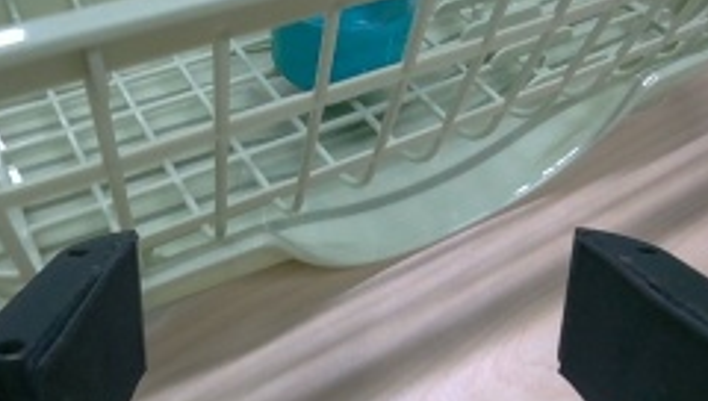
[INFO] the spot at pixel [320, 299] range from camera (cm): 26.2
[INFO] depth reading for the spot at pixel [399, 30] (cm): 27.7
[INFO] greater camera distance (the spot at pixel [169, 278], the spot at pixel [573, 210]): spot at pixel [573, 210]
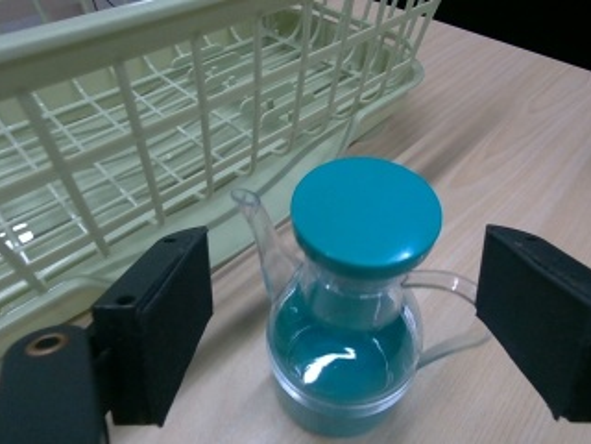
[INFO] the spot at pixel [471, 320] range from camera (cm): 21.9
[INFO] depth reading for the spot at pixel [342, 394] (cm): 14.8
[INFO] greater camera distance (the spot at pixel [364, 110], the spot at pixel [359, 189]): spot at pixel [364, 110]
